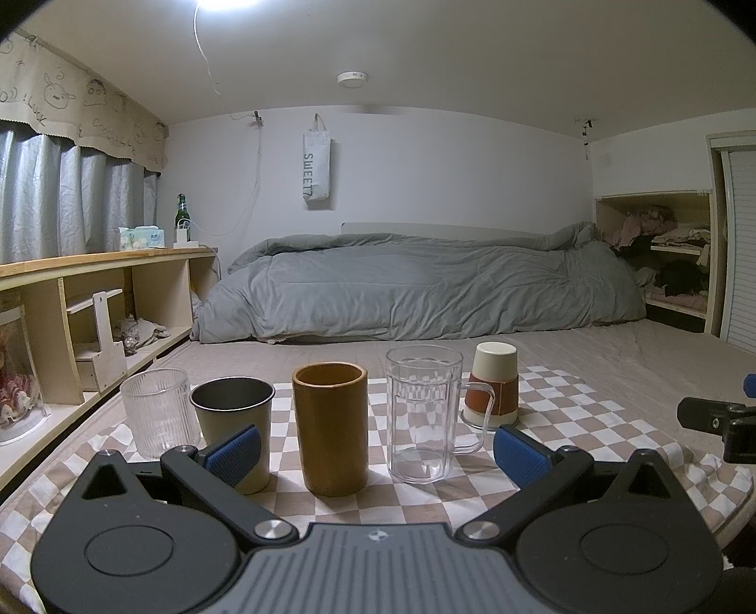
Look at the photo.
Planning a pinch grasp on the tall brown cup at x=329, y=391: how wide is it? Tell me briefly.
=> Something like 6.4 cm.
Actual length of the tall brown cup at x=329, y=391, please. Tell me briefly.
=> 13.4 cm or so.
How far off is the grey metal cup at x=242, y=410 from whoever took this picture? Tell me briefly.
=> Around 28.4 cm.
